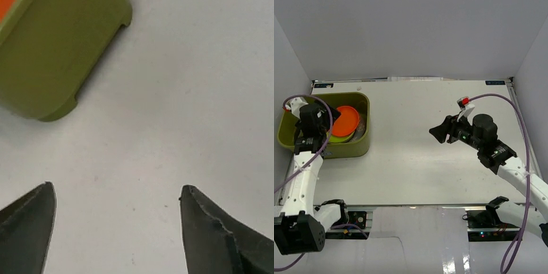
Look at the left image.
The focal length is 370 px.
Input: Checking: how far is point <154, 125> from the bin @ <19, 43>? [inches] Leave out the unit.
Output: 6.9
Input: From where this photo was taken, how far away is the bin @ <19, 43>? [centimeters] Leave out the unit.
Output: 38.8
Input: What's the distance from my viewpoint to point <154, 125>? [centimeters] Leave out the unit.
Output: 44.3
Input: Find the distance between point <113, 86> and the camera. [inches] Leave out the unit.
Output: 19.5
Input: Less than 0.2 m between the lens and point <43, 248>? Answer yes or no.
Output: Yes.
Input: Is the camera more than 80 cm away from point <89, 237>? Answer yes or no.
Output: No.
